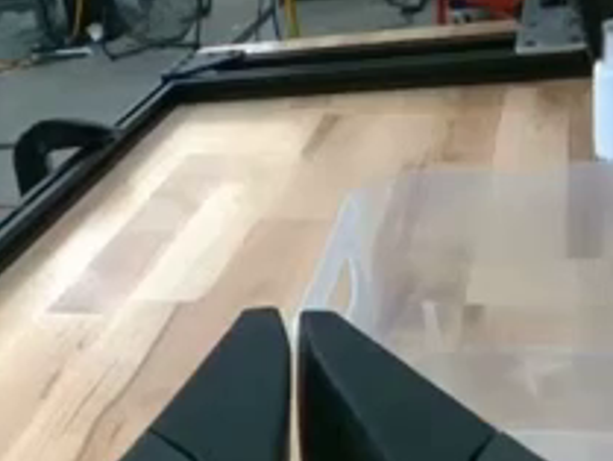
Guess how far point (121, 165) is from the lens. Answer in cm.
66.9 centimeters.
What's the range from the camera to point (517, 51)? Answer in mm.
740 millimeters.
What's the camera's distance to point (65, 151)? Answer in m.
0.710 meters.
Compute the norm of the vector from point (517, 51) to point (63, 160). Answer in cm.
35.5 centimeters.
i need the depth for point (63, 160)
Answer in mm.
699 millimeters.
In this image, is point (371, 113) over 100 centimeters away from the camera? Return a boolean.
False
